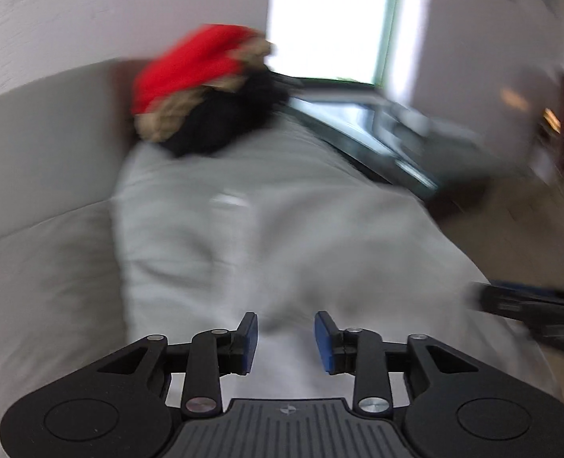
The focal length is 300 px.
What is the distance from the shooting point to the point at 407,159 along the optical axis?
1.583 ft

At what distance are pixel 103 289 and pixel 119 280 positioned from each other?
23mm

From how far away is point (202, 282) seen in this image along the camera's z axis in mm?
228

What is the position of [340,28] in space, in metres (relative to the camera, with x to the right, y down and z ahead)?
(0.162, -0.583, 0.698)

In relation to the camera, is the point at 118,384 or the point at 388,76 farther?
the point at 388,76

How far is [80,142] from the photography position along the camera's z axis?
1.264 feet

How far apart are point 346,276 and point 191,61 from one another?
35.1 cm

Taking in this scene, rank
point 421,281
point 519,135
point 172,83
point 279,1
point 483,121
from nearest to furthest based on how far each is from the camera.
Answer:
point 421,281 → point 172,83 → point 279,1 → point 483,121 → point 519,135

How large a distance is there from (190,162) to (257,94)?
0.414 feet

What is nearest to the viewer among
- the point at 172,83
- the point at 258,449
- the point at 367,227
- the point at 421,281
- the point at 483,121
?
the point at 258,449

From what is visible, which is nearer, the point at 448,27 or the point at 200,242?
the point at 200,242

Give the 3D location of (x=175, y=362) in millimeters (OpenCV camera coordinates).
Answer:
(-35, 43, 85)

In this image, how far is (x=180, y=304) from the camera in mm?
223

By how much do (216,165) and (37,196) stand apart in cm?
32.9

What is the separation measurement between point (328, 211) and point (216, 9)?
52.8 cm

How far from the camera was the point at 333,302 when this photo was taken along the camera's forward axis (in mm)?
189

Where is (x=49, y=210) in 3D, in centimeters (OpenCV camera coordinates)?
(-38.5, -3.9, 37.8)

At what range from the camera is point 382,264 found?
208 mm

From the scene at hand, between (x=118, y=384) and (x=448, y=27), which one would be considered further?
(x=448, y=27)

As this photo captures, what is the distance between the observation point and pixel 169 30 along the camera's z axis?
0.462 m

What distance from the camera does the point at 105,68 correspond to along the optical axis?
0.379m

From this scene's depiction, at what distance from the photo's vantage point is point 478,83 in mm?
911

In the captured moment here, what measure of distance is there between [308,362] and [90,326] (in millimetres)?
218
